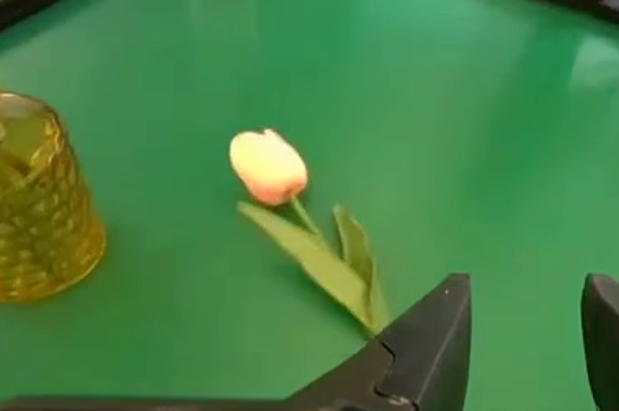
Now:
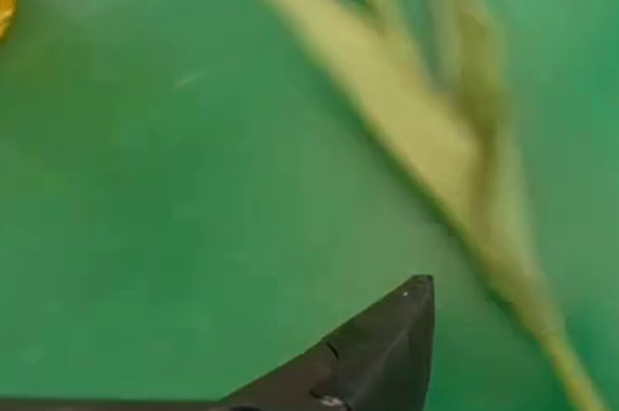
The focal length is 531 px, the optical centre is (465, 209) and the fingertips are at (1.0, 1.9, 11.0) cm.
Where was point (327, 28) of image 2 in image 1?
[283, 240]
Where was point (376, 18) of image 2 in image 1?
[308, 230]
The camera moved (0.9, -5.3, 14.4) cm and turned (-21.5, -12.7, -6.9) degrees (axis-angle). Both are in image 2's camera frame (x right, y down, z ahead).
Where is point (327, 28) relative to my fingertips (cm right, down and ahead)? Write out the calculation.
Match in image 1: (283, 240)
Lens distortion: small
Corrected for the turn = (283, 240) rotated by (21.5, 12.7, 6.9) degrees = (412, 22)
Shift in x = 412 − 327 = 85 px
Pixels from centre = 412 − 465 = -53 px
Depth = (focal length × move right − pixels from centre × move ahead) ÷ shift = (531 × 0.9 − (-53) × 14.4) ÷ 85 = (477.9 − (-763.2)) ÷ 85 = 1241.1 ÷ 85 = 14.6 cm
Right of the camera = (x − centre x) × depth ÷ focal length = (327 − 465) × 14.6 ÷ 531 = -3.8 cm
Down from the camera = (y − centre y) × depth ÷ focal length = (28 − 209) × 14.6 ÷ 531 = -5.0 cm
From the fingertips = (right, down, depth) − fingertips = (-3.8, -5.0, 14.6) − (1.0, 1.9, 11.0) = (-4.8, -6.9, 3.6) cm
If I closed now, would that point be between the fingertips? no
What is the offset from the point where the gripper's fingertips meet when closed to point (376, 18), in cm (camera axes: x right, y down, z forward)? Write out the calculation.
Match in image 1: (308, 230)
Lens distortion: small
Corrected for the turn = (308, 230) rotated by (21.5, 12.7, 6.9) degrees = (436, 14)
Shift in x = 436 − 376 = 60 px
Pixels from centre = 436 − 465 = -29 px
Depth = (focal length × move right − pixels from centre × move ahead) ÷ shift = (531 × 0.9 − (-29) × 14.4) ÷ 60 = (477.9 − (-417.6)) ÷ 60 = 895.5 ÷ 60 = 14.9 cm
Right of the camera = (x − centre x) × depth ÷ focal length = (376 − 465) × 14.9 ÷ 531 = -2.5 cm
Down from the camera = (y − centre y) × depth ÷ focal length = (18 − 209) × 14.9 ÷ 531 = -5.4 cm
From the fingertips = (right, down, depth) − fingertips = (-2.5, -5.4, 14.9) − (1.0, 1.9, 11.0) = (-3.5, -7.3, 3.9) cm
If I closed now, would that point be between the fingertips? no
